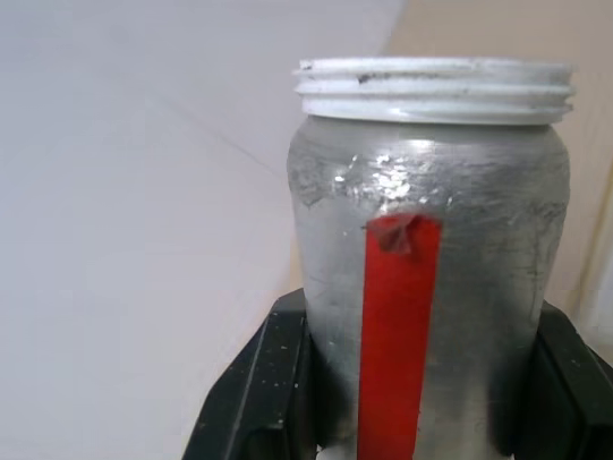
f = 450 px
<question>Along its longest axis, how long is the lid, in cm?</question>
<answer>Looks like 3.8 cm.</answer>
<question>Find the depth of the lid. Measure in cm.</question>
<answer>5.6 cm, roughly.</answer>
